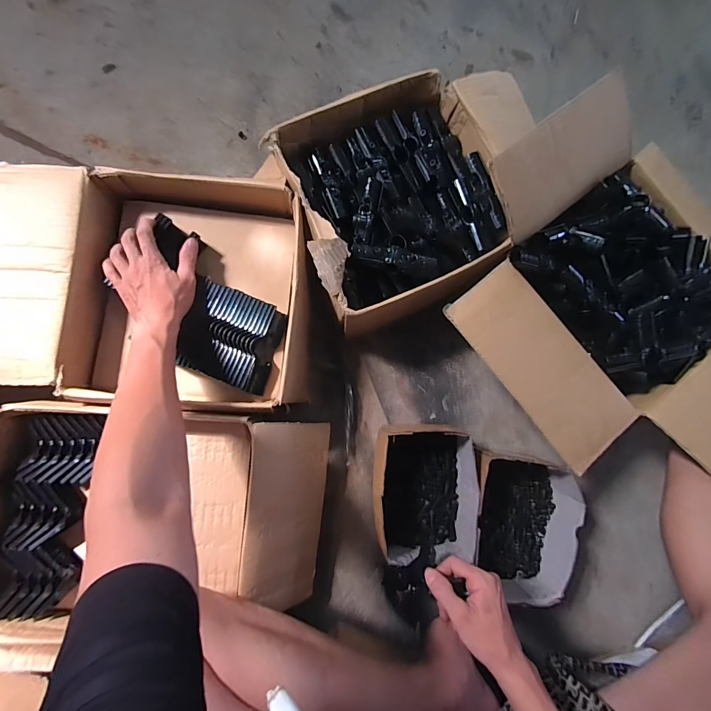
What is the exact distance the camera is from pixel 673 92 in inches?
30.07

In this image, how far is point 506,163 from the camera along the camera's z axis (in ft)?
1.603

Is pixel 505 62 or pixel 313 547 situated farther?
pixel 505 62

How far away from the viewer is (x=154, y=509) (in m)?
0.298

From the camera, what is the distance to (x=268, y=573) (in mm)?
492

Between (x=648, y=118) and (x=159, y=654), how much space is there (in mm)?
1171

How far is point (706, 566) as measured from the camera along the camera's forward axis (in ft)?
1.494

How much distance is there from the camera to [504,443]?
2.151 feet

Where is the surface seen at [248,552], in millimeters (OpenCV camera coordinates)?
(-140, 258, 473)

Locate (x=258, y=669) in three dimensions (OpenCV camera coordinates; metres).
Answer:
(-0.102, 0.330, 0.381)

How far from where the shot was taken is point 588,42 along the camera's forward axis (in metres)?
0.751

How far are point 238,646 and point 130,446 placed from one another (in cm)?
24.8

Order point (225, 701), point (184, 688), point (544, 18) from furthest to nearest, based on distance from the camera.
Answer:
point (544, 18)
point (225, 701)
point (184, 688)

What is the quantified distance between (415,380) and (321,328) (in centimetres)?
19.1

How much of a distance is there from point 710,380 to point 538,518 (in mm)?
333

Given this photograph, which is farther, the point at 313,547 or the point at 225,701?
the point at 313,547

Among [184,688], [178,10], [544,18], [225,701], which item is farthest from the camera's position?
[544,18]

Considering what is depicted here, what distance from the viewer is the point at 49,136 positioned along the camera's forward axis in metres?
0.632

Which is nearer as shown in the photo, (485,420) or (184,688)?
(184,688)

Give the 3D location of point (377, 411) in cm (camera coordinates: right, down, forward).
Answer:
(3.8, 9.8, 63.8)

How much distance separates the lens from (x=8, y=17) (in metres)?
0.645

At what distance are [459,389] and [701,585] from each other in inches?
15.30

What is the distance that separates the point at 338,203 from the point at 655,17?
0.826m
